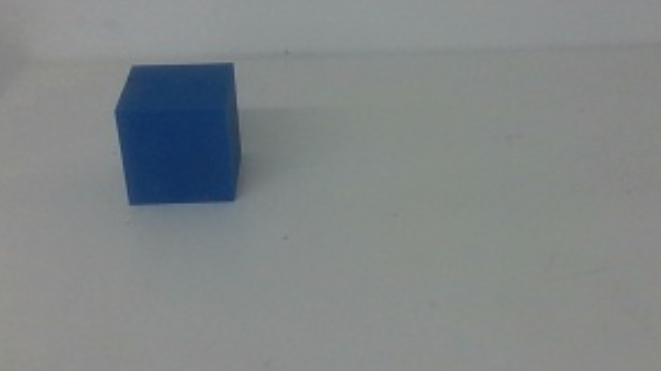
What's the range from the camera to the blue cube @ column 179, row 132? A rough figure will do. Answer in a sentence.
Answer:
The distance from the camera to the blue cube @ column 179, row 132 is 19 inches.
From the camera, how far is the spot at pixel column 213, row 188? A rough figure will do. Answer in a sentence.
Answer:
From the lens, the spot at pixel column 213, row 188 is about 19 inches away.
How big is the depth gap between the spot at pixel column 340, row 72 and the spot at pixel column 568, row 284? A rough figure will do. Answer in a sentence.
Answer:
Along the optical axis, the spot at pixel column 340, row 72 is offset behind the spot at pixel column 568, row 284 by 8 inches.
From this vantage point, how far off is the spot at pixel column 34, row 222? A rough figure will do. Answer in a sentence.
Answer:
The spot at pixel column 34, row 222 appears at a camera distance of 19 inches.
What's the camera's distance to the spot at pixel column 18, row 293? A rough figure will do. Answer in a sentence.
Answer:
The distance between the camera and the spot at pixel column 18, row 293 comes out to 17 inches.
